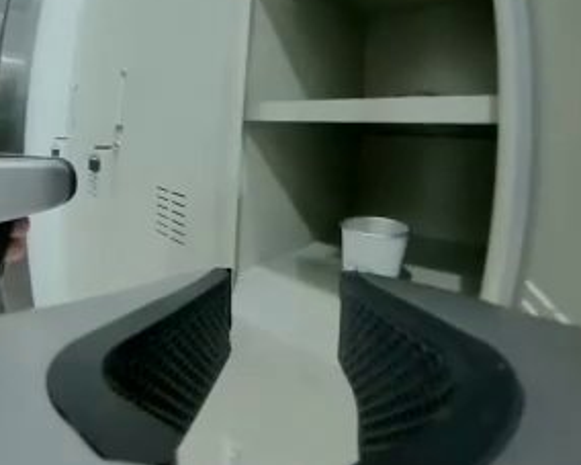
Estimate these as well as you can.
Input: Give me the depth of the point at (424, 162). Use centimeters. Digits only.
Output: 57.3
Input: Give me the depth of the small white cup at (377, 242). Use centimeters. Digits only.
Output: 31.2
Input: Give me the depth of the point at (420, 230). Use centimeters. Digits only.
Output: 61.2
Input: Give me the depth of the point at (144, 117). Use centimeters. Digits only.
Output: 38.1
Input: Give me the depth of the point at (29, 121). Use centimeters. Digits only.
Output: 58.1
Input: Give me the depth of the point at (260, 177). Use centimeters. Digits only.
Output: 39.9
